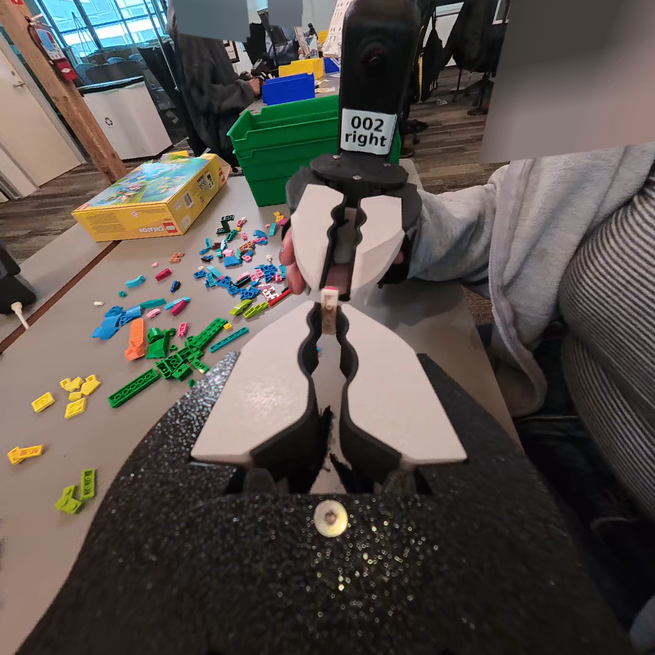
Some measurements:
From where this photo was taken, how far away is the grey table at (425, 319)?
306 mm
Which lies at the greater depth: the surface at (18, 24) or the surface at (152, 232)?
the surface at (18, 24)
the depth at the yellow box at (152, 209)?
480 mm
Does the surface at (143, 78) appear deeper in the image than the surface at (118, 353)?
yes
What distance is the surface at (141, 445) from the camera at?
65 mm
Is the surface at (346, 54) nearer than 97 mm to the camera or not?
no
